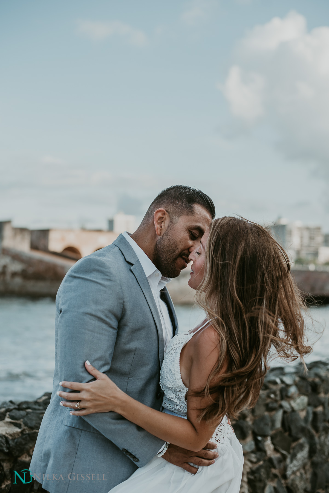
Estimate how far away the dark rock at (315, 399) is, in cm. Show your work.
Endpoints: (314, 393), (314, 407)
Physical size ≈ 13.2 cm
Apparent size = 407 - 393 = 14 px
Focal length ≈ 380 px
Depth = focal length × physical size / apparent size = 380 × 13.2 / 14 = 358.3 cm
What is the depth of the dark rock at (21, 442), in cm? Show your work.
Endpoints: (8, 446), (37, 434)
Physical size ≈ 18.1 cm
Apparent size = √((37 - 8)² + (446 - 434)²) = 31 px
Depth = focal length × physical size / apparent size = 380 × 18.1 / 31 = 221.9 cm
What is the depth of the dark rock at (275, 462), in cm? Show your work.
Endpoints: (272, 455), (279, 467)
Physical size ≈ 11.8 cm
Apparent size = √((279 - 272)² + (467 - 455)²) = 14 px
Depth = focal length × physical size / apparent size = 380 × 11.8 / 14 = 320.3 cm
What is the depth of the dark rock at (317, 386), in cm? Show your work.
Endpoints: (316, 377), (316, 393)
Physical size ≈ 15.5 cm
Apparent size = 393 - 377 = 16 px
Depth = focal length × physical size / apparent size = 380 × 15.5 / 16 = 368.1 cm
